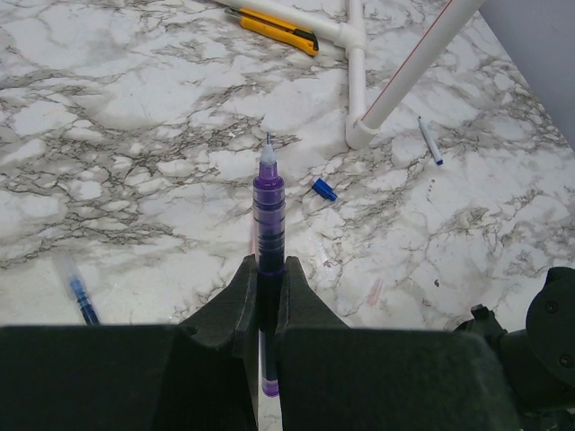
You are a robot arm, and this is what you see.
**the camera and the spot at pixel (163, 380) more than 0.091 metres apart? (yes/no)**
No.

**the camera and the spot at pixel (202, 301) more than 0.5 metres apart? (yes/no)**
No.

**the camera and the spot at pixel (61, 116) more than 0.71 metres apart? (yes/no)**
No.

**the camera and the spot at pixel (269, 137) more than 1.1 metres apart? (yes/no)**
No.

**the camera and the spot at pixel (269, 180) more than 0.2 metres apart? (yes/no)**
No.

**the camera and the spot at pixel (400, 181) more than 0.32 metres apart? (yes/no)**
Yes.

